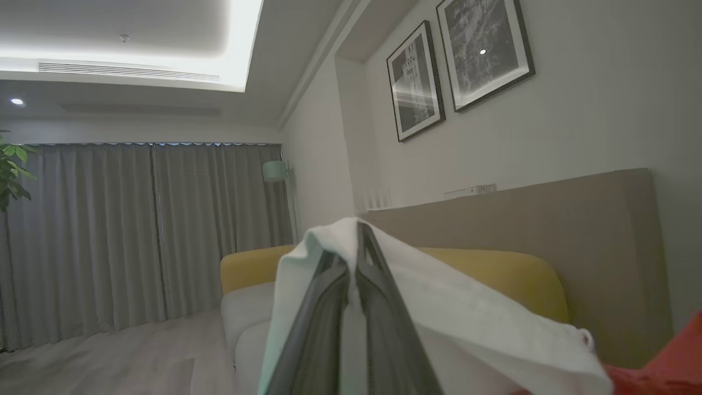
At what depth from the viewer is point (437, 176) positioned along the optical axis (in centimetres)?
166.9

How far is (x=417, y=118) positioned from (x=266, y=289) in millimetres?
1779

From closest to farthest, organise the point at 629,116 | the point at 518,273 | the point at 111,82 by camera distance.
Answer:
the point at 518,273 → the point at 629,116 → the point at 111,82

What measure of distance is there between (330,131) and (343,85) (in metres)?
0.380

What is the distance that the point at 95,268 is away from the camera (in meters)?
2.784

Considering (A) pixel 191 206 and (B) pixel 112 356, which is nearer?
(B) pixel 112 356

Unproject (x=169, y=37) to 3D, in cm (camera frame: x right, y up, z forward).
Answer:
(-154.5, 146.4, 220.3)

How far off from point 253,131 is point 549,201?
3650 mm

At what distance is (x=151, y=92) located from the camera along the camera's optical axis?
8.640ft

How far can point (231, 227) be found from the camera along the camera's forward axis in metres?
3.450

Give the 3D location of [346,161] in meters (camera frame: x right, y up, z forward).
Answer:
(-0.034, 0.374, 2.097)

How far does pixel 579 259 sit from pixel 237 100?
3.325m

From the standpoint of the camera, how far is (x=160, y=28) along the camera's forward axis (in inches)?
82.23

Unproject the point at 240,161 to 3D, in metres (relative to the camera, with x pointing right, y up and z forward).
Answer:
(-1.495, 0.646, 3.608)

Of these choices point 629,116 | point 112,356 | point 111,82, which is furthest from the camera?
point 111,82

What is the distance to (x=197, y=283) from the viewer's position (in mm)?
3200

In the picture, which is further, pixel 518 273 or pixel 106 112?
pixel 106 112

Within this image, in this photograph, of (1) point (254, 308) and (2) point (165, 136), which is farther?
(2) point (165, 136)

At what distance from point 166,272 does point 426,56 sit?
3.429 m

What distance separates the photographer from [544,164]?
1122 millimetres

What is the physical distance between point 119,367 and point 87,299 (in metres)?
1.440

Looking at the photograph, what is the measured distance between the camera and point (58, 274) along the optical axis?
8.657ft

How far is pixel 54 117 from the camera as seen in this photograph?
2.723 metres
